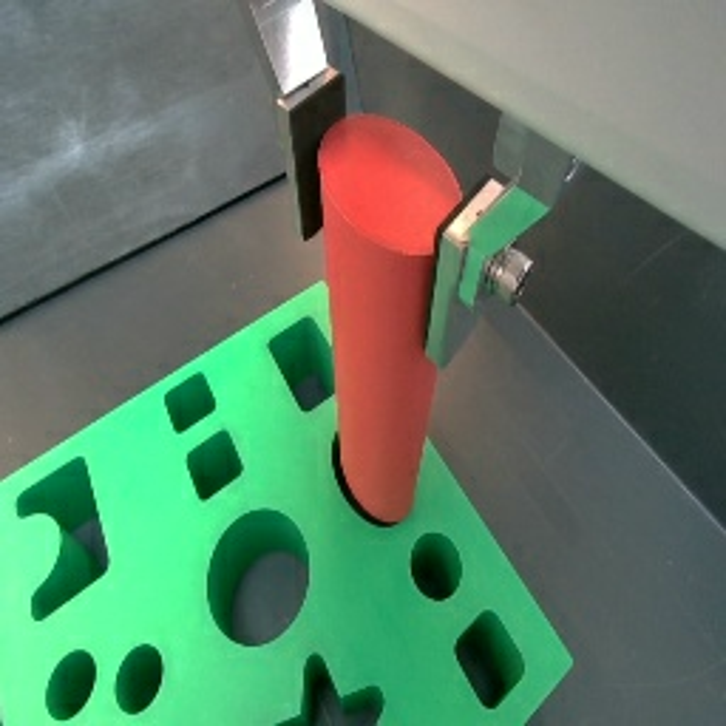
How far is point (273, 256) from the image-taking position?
15.81 inches

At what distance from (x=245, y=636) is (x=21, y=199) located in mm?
331

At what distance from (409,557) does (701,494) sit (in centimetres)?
21.0

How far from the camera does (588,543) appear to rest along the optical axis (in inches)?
11.00

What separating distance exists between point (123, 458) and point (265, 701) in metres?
0.133

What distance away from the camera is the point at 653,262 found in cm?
28.2

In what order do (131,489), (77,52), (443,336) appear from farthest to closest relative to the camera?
(77,52)
(131,489)
(443,336)

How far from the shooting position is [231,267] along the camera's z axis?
0.396 m

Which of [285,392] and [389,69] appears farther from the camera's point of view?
[389,69]

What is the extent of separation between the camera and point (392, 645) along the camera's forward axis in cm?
20.9

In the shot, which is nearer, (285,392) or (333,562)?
(333,562)

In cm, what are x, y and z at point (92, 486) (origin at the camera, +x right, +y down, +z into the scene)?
(-16.4, 5.8, 27.4)

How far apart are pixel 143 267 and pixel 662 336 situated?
411 mm

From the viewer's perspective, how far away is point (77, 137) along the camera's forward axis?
0.383 meters

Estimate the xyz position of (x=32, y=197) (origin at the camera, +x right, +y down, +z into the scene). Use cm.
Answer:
(-27.3, -10.5, 37.1)

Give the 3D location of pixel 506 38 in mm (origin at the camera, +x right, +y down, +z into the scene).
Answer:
(24, -39, 71)

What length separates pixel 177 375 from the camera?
282mm

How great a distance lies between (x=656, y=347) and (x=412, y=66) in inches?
10.95

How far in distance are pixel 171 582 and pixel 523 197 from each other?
21.2cm

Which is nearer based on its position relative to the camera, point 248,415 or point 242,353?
point 248,415

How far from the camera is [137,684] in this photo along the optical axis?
0.218 m

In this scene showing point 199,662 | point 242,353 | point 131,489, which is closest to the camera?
point 199,662

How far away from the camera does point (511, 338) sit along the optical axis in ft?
1.171
